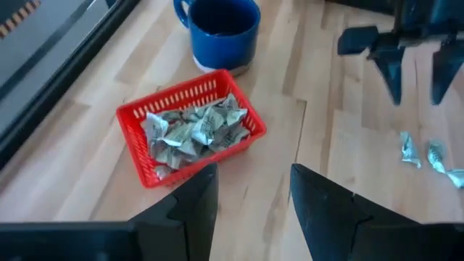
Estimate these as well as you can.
**The dark blue mug at (x=221, y=21), left or right of the fingertips, and how much?
(A) 3.2 centimeters left
(B) 3.2 centimeters right**
(A) 3.2 centimeters left

**Is the red basket at (x=210, y=87) located on the left relative to the gripper in this image?
(A) No
(B) Yes**
(B) Yes

**How far past the fingertips, in the pointing direction, is the dark blue mug at (x=221, y=21)?
(A) 12.1 centimeters
(B) 20.1 centimeters
(C) 33.3 centimeters
(D) 55.3 centimeters**
(C) 33.3 centimeters

**Robot, how far forward along the gripper's pointing direction is the red basket at (x=210, y=87) from your fingertips?
(A) 11.3 centimeters
(B) 50.0 centimeters
(C) 5.4 centimeters
(D) 23.8 centimeters**
(D) 23.8 centimeters

